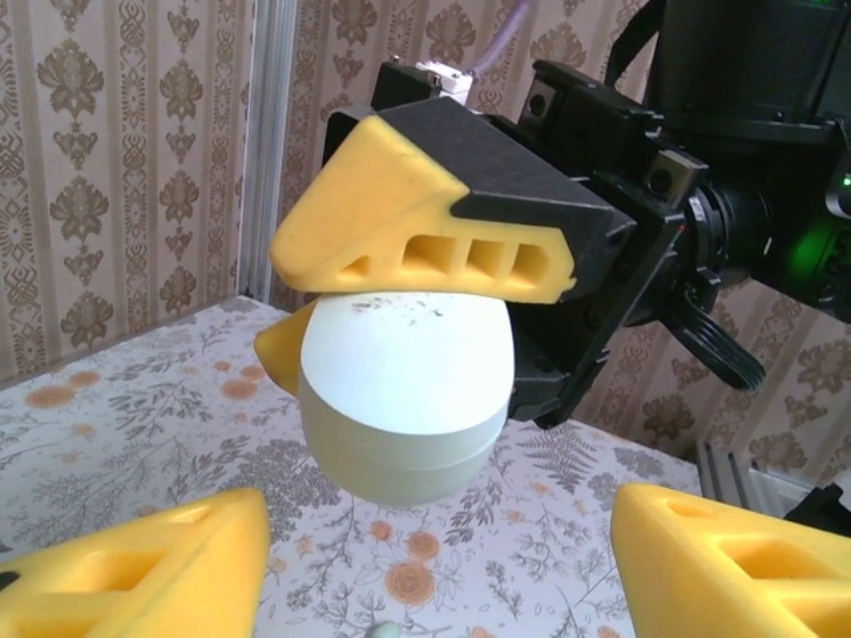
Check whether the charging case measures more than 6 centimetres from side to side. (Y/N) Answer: N
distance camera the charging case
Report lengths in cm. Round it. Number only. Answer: 9
